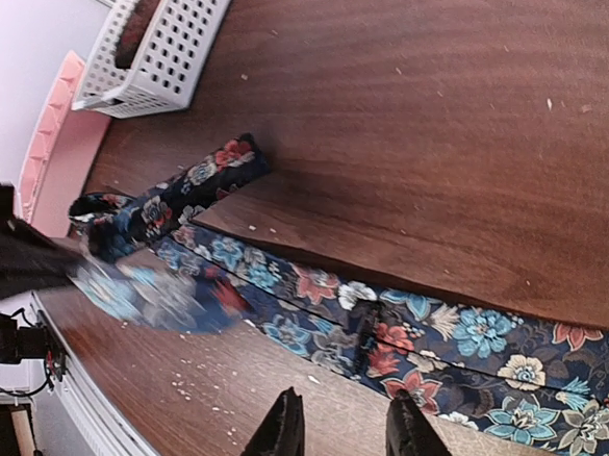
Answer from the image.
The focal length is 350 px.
**Question:** Without moving the patterned fabric at (575, 393), would the gripper need to be moved left to get in line with it?
**Answer:** no

**Question:** Imagine someone sliding the patterned fabric at (575, 393) over to the white perforated basket at (160, 80). Right or left, in the image?
**Answer:** left

**Question:** Is the white perforated basket at (160, 80) supposed to come closer to the camera or go farther from the camera to get to the patterned fabric at (575, 393)?
**Answer:** closer

